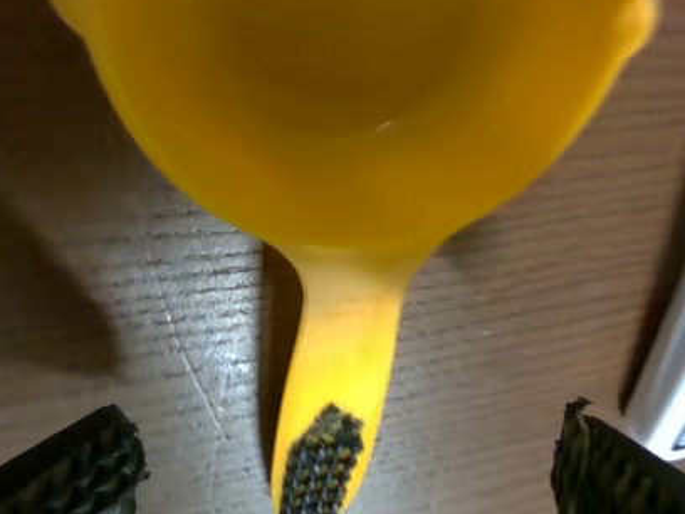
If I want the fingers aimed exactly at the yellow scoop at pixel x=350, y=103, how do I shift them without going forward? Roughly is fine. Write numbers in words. Right zero centimetres / up six centimetres
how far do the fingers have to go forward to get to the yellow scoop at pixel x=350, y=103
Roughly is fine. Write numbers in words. Two centimetres
